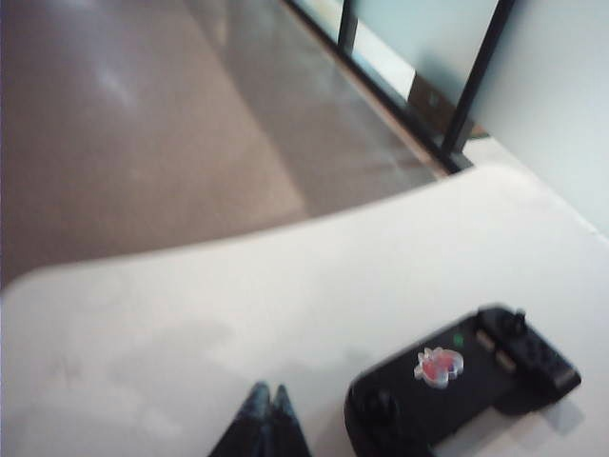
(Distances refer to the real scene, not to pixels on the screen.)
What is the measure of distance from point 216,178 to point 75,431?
135.1 cm

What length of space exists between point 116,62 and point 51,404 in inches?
83.50

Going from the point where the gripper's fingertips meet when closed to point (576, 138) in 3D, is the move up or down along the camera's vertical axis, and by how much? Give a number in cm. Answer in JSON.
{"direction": "up", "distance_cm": 30.8}

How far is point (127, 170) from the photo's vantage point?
1.587 m

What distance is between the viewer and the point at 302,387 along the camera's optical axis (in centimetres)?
40.7

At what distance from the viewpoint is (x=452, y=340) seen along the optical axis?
426 millimetres

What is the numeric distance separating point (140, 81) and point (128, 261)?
71.04 inches

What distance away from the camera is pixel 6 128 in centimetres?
165.7

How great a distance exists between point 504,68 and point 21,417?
63.75 inches

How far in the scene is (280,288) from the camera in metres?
0.486

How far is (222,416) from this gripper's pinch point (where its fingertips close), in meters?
0.320

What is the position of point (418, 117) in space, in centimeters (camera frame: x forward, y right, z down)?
(209.3, 51.1, -54.2)

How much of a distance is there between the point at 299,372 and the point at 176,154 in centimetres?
145.2

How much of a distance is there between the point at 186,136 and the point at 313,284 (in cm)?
146.8

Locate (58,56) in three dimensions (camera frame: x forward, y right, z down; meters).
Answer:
(2.087, -1.223, -0.834)

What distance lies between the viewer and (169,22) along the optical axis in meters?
2.511

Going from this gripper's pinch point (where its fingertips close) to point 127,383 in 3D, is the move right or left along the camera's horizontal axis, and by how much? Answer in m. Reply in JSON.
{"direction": "left", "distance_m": 0.157}

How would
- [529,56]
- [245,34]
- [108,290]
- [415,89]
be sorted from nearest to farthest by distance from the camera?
[108,290], [529,56], [415,89], [245,34]

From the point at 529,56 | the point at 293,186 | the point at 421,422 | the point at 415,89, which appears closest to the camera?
the point at 421,422

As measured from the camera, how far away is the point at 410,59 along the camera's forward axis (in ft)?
6.661

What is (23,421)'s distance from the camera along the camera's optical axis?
359 mm

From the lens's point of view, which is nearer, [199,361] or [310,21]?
[199,361]

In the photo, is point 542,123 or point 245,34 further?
point 245,34

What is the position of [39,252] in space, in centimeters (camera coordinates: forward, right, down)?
(128.4, -80.7, 6.8)

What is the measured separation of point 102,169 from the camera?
5.152ft

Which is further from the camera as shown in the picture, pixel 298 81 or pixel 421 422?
pixel 298 81

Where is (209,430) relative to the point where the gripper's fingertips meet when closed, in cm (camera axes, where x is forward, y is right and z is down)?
(27.6, -7.8, 13.4)
